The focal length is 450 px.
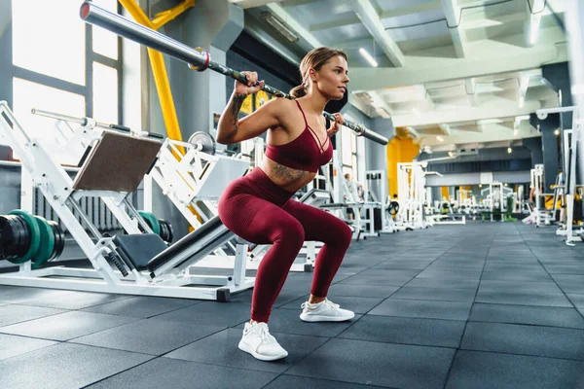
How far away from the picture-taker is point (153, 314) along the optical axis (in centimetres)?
218

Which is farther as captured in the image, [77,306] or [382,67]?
[382,67]

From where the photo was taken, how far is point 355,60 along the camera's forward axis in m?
9.80

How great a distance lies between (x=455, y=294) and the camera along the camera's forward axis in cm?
257

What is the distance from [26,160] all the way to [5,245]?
23.7 inches

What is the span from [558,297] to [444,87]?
33.1ft

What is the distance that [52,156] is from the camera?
2971 mm

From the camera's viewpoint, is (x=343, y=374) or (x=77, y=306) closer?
(x=343, y=374)

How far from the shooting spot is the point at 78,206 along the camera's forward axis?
288cm

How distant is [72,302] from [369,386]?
1.94 m

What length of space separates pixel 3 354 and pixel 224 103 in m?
5.35

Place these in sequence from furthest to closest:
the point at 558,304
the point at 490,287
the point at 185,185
1. the point at 185,185
2. the point at 490,287
3. the point at 558,304

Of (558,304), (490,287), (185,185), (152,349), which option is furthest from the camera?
(185,185)

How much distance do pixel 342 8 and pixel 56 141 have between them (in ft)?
17.4

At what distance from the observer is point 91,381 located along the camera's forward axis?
1.27 meters

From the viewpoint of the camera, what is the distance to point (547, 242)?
6039 millimetres

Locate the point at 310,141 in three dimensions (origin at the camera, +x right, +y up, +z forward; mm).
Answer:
(65, 190, 1611)

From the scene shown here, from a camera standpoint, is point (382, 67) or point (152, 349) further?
point (382, 67)

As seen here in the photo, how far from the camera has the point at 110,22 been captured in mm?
1103

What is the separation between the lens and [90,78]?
5.23m

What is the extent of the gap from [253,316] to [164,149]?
304 centimetres

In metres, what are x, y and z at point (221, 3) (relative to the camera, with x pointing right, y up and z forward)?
(-0.97, 2.62, 6.16)

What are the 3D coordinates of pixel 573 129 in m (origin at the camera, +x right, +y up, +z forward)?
(3.07, 0.70, 4.89)
